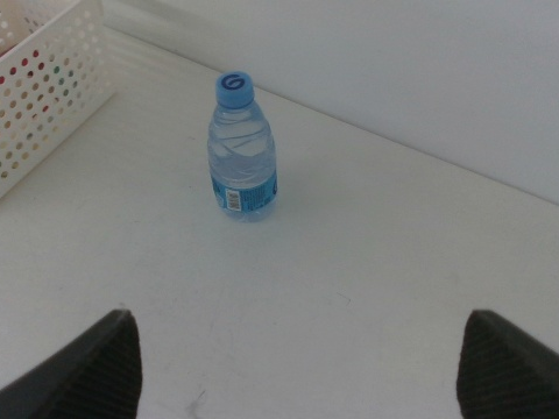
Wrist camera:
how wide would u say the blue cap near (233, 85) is approximately 3.1 cm
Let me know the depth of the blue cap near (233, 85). approximately 44.9 cm
